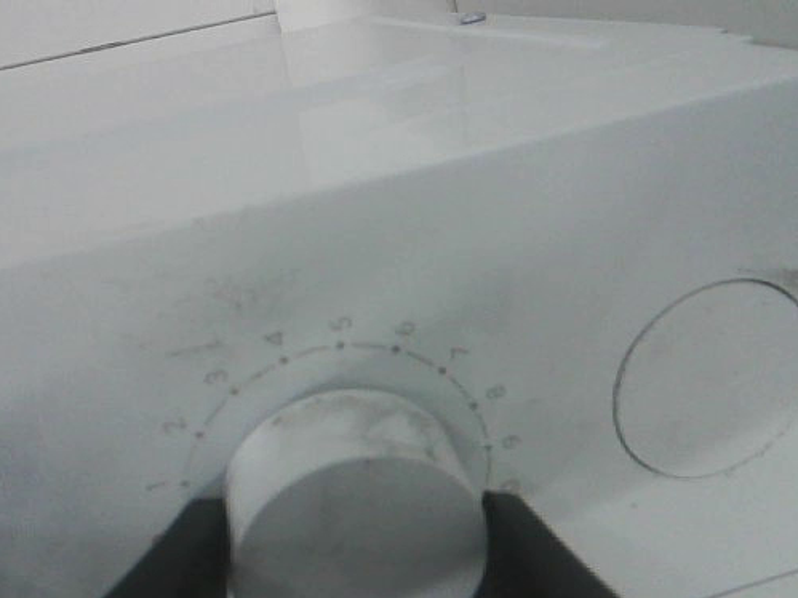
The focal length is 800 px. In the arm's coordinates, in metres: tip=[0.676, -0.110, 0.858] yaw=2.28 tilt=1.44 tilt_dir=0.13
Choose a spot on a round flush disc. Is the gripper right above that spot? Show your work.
Round flush disc: at (715, 376)
Where the gripper would land: (345, 561)
Offset right in the picture ≈ -0.015 m (as if seen from straight overhead; perspective puts the point's pixel right of the landing spot)
Offset up in the picture ≈ -0.002 m
Picture right, in the arm's axes = (cos(yaw), sin(yaw)) = (cos(2.28), sin(2.28)) = (-0.651, 0.759)
Picture up, in the arm's axes = (-sin(yaw), cos(yaw)) = (-0.759, -0.651)
Move = offset right · picture right + offset up · picture up = -0.015 · (-0.651, 0.759) + (-0.002) · (-0.759, -0.651) = (0.011, -0.010) m
Goal = tip + move = (0.676, -0.110) + (0.011, -0.010) = (0.687, -0.120) m
Distance to move = √(0.011² + (-0.010)²) = 0.015 m
Lined up (within 0.02 m)? 0.015 < 0.02, so yes
